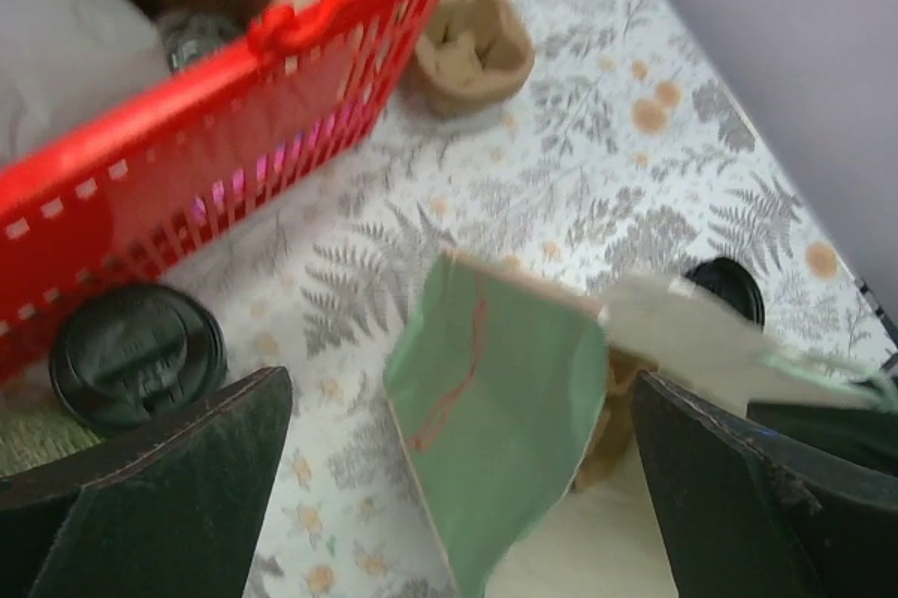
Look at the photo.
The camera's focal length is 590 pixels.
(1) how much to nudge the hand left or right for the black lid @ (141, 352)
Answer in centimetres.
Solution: left by 18.1 cm
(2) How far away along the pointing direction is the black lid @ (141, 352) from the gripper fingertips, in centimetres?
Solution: 10.8 cm
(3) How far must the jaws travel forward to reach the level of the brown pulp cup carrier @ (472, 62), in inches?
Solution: 16.7 in
